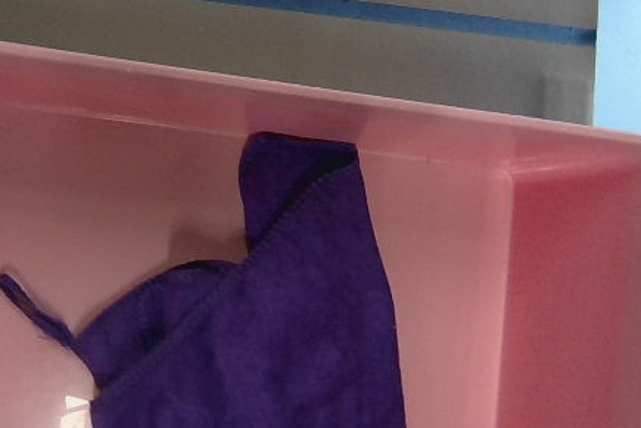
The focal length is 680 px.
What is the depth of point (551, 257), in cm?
35.0
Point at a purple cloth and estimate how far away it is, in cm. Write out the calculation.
Pixel: (251, 399)
Endpoints: (93, 426), (383, 272)
Span in pixels = sqrt((383 - 93)**2 + (426 - 272)**2) = 328 px
Physical span ~ 16.6 cm
Distance from the camera = focal length * physical span / span in pixels = 680 * 16.6 / 328 = 34.4 cm
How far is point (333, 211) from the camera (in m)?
0.354
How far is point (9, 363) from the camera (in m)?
0.336
